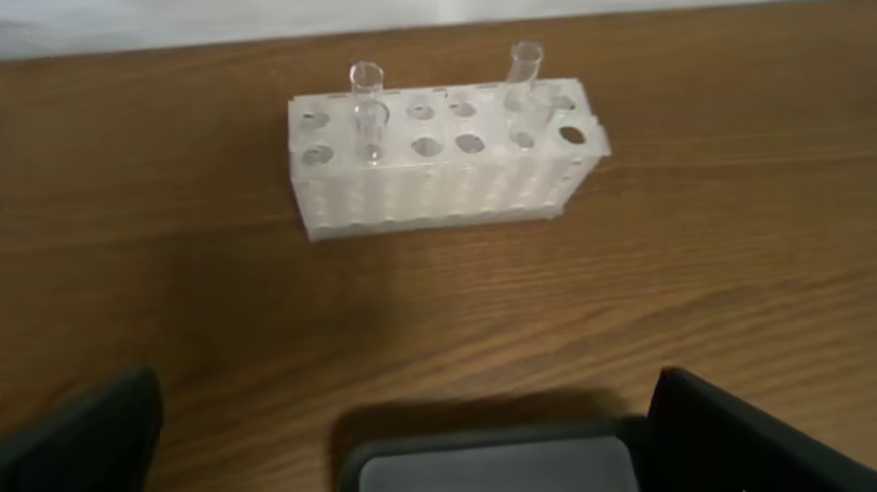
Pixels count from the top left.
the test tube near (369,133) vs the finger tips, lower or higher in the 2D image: Higher
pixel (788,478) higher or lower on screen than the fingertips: Lower
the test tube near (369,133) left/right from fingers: Left: 32 millimeters
